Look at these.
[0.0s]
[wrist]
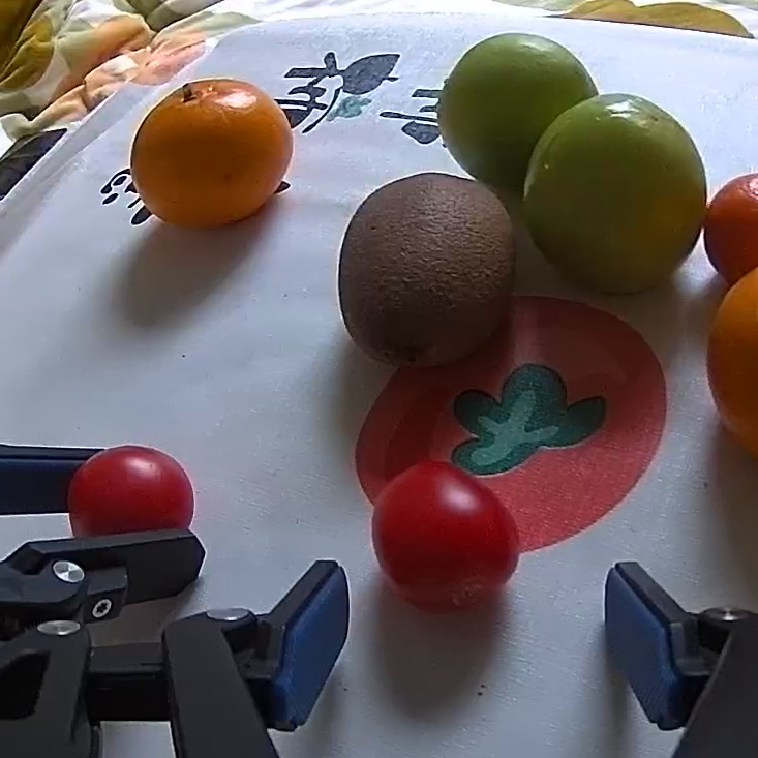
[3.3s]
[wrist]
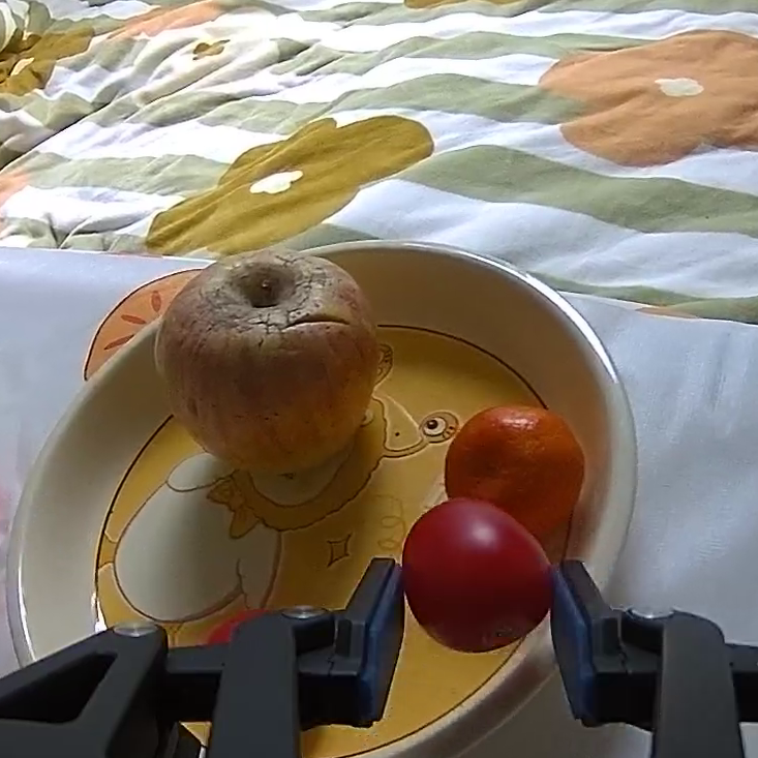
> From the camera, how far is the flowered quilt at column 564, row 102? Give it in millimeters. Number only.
722
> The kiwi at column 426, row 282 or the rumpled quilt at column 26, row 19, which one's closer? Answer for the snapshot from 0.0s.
kiwi
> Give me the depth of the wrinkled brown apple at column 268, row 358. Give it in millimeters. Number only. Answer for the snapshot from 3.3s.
208
